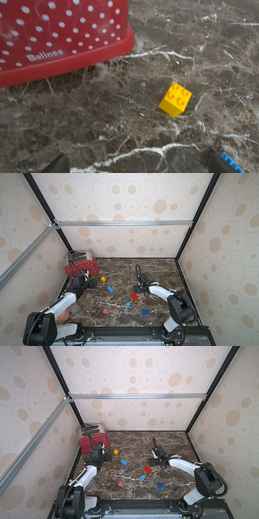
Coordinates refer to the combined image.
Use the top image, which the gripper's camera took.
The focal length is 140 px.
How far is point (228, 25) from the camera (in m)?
0.33
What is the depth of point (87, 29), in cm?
18.2
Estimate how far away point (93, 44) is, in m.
0.21
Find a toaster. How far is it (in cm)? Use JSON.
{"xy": [33, 22], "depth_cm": 14.7}
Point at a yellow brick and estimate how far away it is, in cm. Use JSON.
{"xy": [175, 100], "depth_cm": 20.0}
